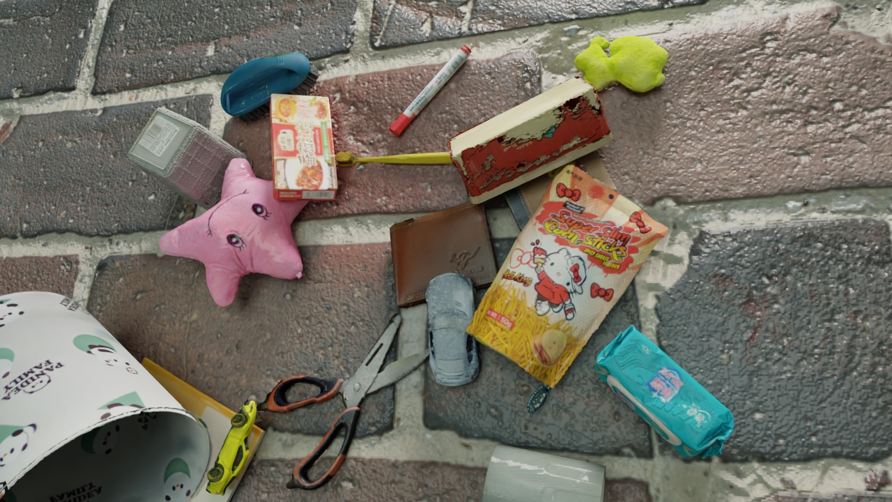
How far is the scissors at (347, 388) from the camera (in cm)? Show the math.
Edges: (425, 349), (312, 489)
Actual size across the line of sight ≈ 20.2 cm
Size in pixels = √((425 - 312)² + (489 - 349)²) = 180 px
Focal length ≈ 640 px
Distance = focal length · actual size / size in pixels = 640 · 20.2 / 180 = 71.8 cm
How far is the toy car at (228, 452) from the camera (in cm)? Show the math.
Edges: (253, 398), (212, 494)
Actual size across the line of sight ≈ 11.6 cm
Size in pixels = √((253 - 212)² + (494 - 398)²) = 104 px
Distance = focal length · actual size / size in pixels = 640 · 11.6 / 104 = 71.4 cm
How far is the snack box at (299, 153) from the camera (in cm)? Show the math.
Edges: (301, 95), (306, 199)
Actual size across the line of sight ≈ 13.2 cm
Size in pixels = √((306 - 301)² + (199 - 95)²) = 104 px
Distance = focal length · actual size / size in pixels = 640 · 13.2 / 104 = 81.2 cm
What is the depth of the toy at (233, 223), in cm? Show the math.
Edges: (308, 200), (215, 303)
Actual size across the line of sight ≈ 17.0 cm
Size in pixels = √((308 - 215)² + (303 - 200)²) = 139 px
Distance = focal length · actual size / size in pixels = 640 · 17.0 / 139 = 78.3 cm
